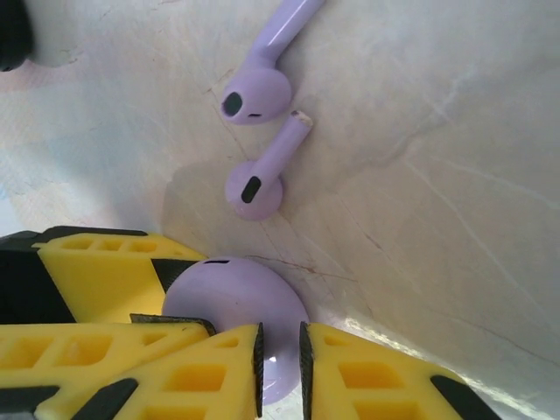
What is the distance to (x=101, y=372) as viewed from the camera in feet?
0.232

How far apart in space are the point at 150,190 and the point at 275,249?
0.064 meters

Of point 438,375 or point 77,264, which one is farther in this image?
point 77,264

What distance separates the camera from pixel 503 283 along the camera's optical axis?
67mm

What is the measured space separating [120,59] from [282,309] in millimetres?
99

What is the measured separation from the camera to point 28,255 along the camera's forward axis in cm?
11.6

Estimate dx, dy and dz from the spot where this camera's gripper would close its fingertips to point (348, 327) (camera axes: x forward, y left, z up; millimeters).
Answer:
(5, -19, 2)

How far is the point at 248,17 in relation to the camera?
0.259 ft

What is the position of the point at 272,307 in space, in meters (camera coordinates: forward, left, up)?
(0.095, 0.001, -0.027)

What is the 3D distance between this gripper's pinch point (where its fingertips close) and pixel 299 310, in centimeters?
1.2

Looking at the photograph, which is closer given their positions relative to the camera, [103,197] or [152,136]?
[152,136]

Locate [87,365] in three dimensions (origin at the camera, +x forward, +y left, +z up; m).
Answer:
(0.073, 0.040, -0.033)

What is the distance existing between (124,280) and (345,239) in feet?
0.269

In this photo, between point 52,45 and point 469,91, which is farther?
point 52,45

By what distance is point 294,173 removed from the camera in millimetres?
89

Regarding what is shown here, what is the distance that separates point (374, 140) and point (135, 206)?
117mm

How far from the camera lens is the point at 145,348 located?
0.079 m

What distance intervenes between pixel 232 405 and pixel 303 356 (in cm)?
3.4

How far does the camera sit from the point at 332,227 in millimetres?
88

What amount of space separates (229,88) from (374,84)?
2.9cm

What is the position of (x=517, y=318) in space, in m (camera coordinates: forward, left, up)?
(0.067, -0.048, -0.021)

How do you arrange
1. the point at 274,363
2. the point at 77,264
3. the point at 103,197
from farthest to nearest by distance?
the point at 103,197 → the point at 77,264 → the point at 274,363

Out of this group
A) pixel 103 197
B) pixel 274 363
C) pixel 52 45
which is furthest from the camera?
pixel 103 197

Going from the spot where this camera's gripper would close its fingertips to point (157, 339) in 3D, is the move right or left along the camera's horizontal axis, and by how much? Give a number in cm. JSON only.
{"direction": "left", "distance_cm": 3.0}

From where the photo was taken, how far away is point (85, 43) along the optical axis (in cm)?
12.7

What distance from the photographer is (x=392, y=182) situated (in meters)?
0.073

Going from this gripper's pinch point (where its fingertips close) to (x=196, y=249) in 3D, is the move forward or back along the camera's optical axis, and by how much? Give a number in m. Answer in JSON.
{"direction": "forward", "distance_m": 0.041}
